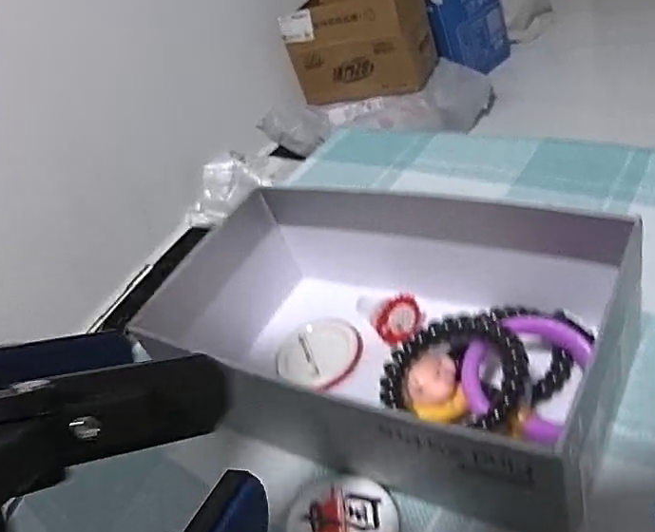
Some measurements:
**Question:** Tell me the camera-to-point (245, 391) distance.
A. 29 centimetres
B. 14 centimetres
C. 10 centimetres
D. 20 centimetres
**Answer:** D.

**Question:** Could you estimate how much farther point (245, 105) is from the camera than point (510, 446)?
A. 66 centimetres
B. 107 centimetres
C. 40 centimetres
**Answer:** B.

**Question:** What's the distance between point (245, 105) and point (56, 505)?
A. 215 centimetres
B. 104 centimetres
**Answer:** B.

